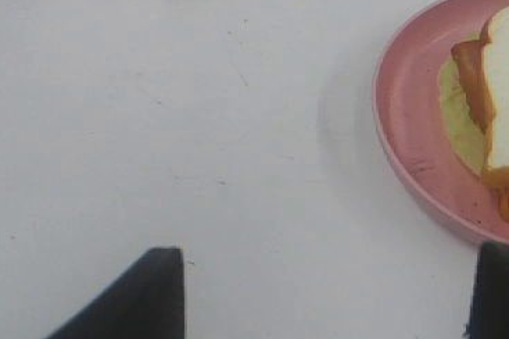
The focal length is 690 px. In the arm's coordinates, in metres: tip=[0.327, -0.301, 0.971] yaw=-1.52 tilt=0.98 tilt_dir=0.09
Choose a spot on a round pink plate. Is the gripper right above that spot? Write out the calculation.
Round pink plate: at (418, 135)
Spot straight below the gripper: below the image
Offset right in the image ≈ 0.051 m
Offset up in the image ≈ 0.193 m
Image right, in the arm's axes = (cos(yaw), sin(yaw)) = (cos(-1.52), sin(-1.52)) = (0.051, -0.999)
Image up, in the arm's axes = (-sin(yaw), cos(yaw)) = (0.999, 0.051)
Move = offset right × image right + offset up × image up = 0.051 × (0.051, -0.999) + 0.193 × (0.999, 0.051) = (0.195, -0.041) m
Target = tip + move = (0.327, -0.301) + (0.195, -0.041) = (0.522, -0.342) m
Distance to move = √(0.195² + (-0.041)²) = 0.199 m
Lined up (within 0.02 m)? 0.199 ≥ 0.02, so no
